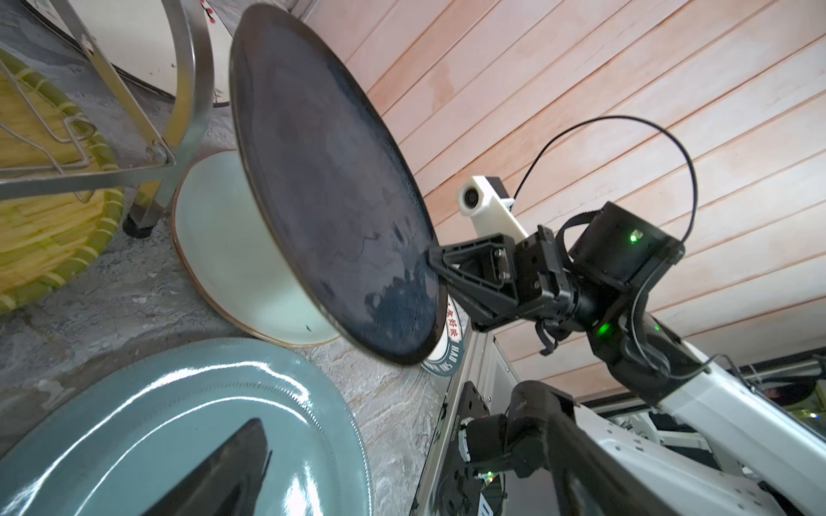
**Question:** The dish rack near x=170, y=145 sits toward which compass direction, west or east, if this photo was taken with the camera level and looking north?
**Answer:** west

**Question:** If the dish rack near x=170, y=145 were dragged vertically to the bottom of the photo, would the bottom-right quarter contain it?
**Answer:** no

